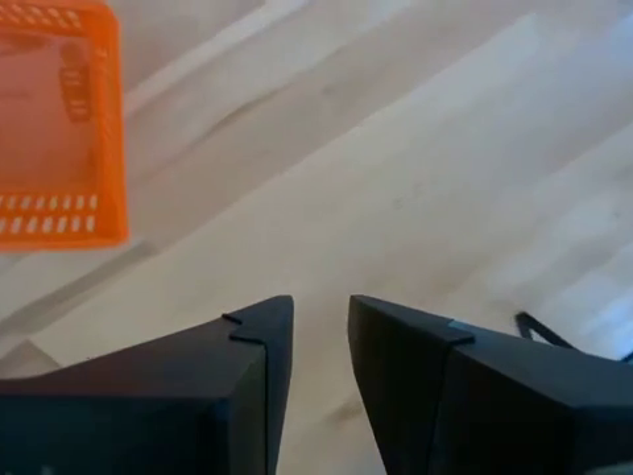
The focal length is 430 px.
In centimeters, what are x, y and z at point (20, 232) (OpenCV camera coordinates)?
(-14.6, -0.2, 19.8)

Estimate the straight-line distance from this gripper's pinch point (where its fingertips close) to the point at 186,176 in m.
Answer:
0.192

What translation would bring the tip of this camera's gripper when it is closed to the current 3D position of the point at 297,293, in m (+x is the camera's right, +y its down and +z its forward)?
(-0.017, 0.025, 0.232)

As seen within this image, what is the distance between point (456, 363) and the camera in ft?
0.204

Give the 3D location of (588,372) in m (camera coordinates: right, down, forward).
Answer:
(0.032, 0.016, 0.053)

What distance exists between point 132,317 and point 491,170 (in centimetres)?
31.3

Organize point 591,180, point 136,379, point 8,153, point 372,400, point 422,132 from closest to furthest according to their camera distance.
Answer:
point 136,379 → point 372,400 → point 8,153 → point 422,132 → point 591,180

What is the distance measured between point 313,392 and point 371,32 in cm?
29.9

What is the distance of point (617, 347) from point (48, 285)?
663mm

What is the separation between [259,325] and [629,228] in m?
0.534

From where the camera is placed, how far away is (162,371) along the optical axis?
0.048 metres

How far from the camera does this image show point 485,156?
14.53 inches

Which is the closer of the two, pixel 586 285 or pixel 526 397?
pixel 526 397

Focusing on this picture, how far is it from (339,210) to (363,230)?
0.029 meters

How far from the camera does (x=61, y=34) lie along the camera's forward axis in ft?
0.700

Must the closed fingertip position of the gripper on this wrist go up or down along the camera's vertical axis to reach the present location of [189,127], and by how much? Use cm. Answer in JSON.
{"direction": "up", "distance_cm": 8.9}

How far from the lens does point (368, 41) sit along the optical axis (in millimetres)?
289

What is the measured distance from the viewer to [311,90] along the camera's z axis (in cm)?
28.6

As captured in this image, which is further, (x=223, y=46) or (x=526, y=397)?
(x=223, y=46)

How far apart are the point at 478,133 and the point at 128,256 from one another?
28.5cm

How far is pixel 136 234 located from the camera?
0.271m

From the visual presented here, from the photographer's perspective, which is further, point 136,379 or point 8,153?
point 8,153

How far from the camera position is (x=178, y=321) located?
1.007 feet

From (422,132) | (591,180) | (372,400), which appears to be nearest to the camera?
(372,400)

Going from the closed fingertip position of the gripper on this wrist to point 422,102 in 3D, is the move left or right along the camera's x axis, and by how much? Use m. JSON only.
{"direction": "right", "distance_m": 0.077}

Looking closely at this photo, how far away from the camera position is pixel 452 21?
12.17 inches

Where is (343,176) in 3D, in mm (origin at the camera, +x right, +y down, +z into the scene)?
(19, -45, 320)
